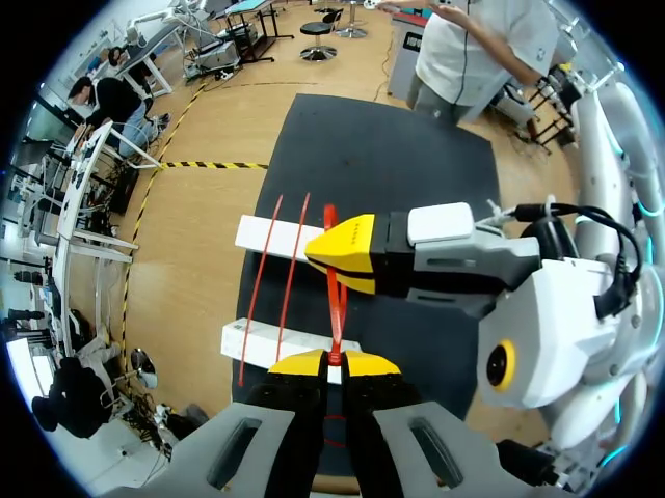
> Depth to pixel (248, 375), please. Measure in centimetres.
Estimated at 46.5 centimetres.
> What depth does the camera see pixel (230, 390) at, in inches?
45.8 inches or so.
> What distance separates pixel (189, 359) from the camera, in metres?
1.178 metres, roughly.
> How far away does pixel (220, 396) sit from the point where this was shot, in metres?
1.153 metres.
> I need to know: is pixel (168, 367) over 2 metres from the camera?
no
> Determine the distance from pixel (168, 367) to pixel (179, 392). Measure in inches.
roughly 8.6 inches
